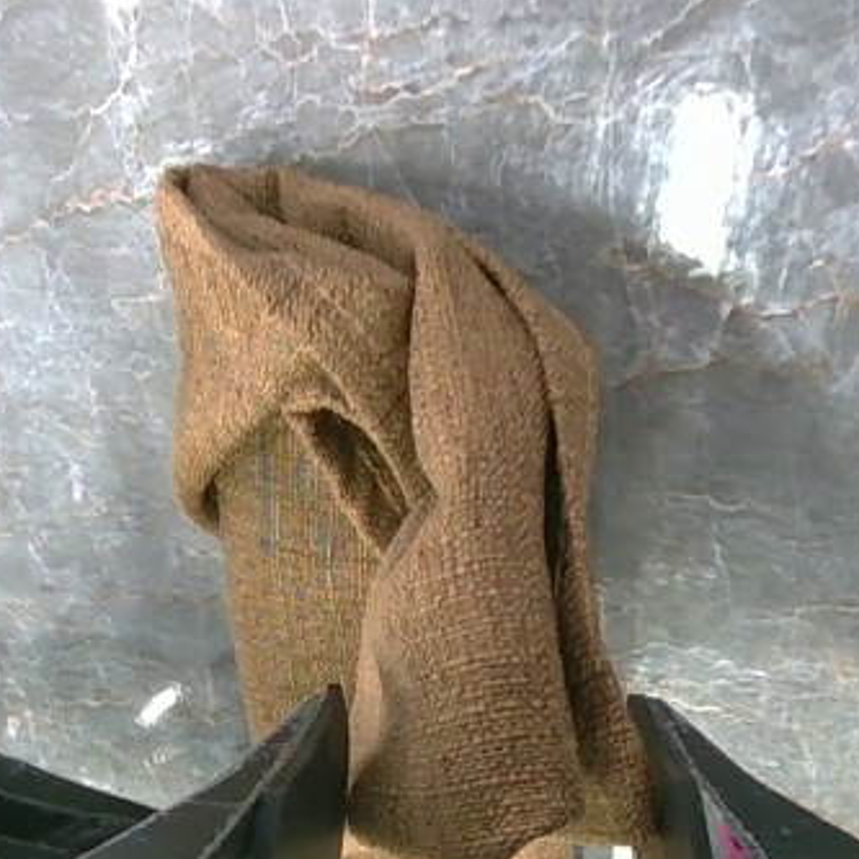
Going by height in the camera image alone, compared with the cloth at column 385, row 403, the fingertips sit lower.
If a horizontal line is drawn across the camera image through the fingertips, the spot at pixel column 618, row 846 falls below it.
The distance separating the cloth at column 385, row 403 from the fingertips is 4.8 cm.
